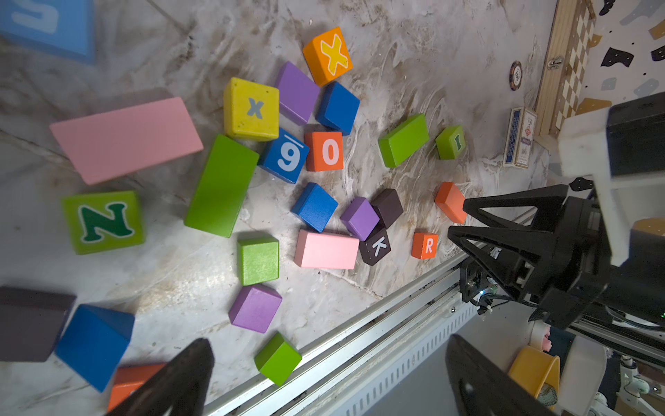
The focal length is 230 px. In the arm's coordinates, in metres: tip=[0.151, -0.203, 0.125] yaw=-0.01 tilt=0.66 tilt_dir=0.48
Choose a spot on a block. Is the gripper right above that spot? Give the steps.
Block: at (215, 205)
Spot straight below the gripper: (254, 266)
Error right in the picture ≈ -0.022 m
Error up in the picture ≈ 0.045 m
Picture right, in the arm's axes = (cos(yaw), sin(yaw)) = (cos(-0.01), sin(-0.01)) = (1.000, -0.010)
Picture up, in the arm's axes = (-sin(yaw), cos(yaw)) = (0.010, 1.000)
Move = error right × picture right + error up × picture up = -0.022 × (1.000, -0.010) + 0.045 × (0.010, 1.000) = (-0.022, 0.045) m
Target = tip + move = (0.151, -0.203) + (-0.022, 0.045) = (0.129, -0.158) m
Length of the move = √((-0.022)² + 0.045²) = 0.050 m
Lined up (within 0.02 m)? 0.050 ≥ 0.02, so no
